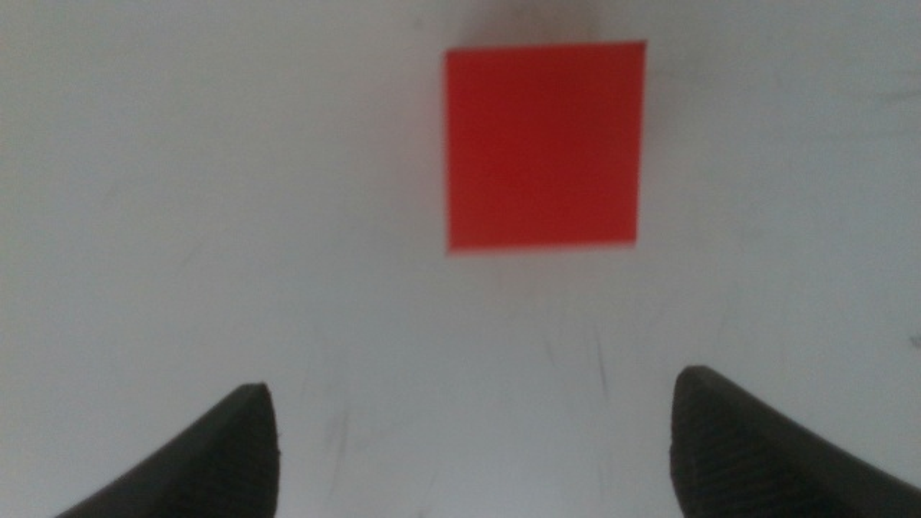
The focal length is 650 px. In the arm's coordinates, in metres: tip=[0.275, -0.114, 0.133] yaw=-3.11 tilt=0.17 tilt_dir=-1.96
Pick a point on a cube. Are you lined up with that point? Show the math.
Cube: pixel (546, 144)
Where the gripper would land: (450, 283)
Error right in the picture ~ 0.024 m
Error up in the picture ~ 0.049 m
Picture right, in the arm's axes = (cos(yaw), sin(yaw)) = (cos(-3.11), sin(-3.11)) = (-1.000, -0.032)
Picture up, in the arm's axes = (-sin(yaw), cos(yaw)) = (0.032, -1.000)
Move = error right * picture right + error up * picture up = 0.024 * (-1.000, -0.032) + 0.049 * (0.032, -1.000) = (-0.022, -0.050) m
Target = tip + move = (0.275, -0.114) + (-0.022, -0.050) = (0.253, -0.164) m
Distance to move = sqrt((-0.022)**2 + (-0.050)**2) = 0.055 m
Lined up (within 0.02 m)? 0.055 >= 0.02, so no
